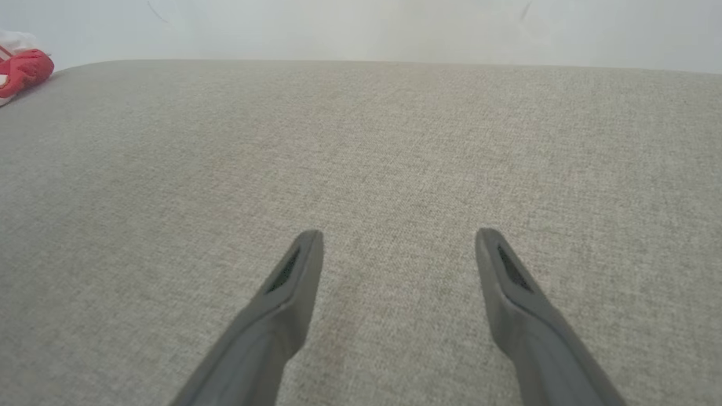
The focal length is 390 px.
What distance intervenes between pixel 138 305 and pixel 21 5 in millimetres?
994

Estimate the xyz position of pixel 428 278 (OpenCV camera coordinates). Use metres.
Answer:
(0.023, 0.026, 0.130)

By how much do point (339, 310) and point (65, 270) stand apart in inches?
4.72

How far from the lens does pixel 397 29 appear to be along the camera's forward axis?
1.470ft

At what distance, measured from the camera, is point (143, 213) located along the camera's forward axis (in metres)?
0.190

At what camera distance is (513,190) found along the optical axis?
153 millimetres

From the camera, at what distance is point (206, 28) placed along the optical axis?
60.6 centimetres

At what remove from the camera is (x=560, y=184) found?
5.94 inches

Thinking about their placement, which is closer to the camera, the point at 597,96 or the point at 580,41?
the point at 597,96

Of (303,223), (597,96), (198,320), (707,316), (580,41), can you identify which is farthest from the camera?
(580,41)

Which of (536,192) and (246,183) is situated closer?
(536,192)

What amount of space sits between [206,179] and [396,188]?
3.88 inches

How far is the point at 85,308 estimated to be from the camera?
15.0 centimetres

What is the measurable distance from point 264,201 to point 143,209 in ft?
0.199

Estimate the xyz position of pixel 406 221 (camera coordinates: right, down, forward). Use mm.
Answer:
(18, 7, 153)

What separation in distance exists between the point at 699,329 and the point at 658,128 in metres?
0.115

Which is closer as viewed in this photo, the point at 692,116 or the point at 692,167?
the point at 692,167

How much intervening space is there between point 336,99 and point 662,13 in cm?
30.2

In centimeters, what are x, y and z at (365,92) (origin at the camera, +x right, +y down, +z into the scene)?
(0.3, -7.1, 24.9)

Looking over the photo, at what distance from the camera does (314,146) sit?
0.206 metres

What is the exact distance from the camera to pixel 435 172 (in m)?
0.170

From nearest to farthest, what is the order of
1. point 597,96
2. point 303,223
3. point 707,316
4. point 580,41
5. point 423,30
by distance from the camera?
point 707,316 < point 303,223 < point 597,96 < point 580,41 < point 423,30

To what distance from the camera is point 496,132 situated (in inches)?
7.31
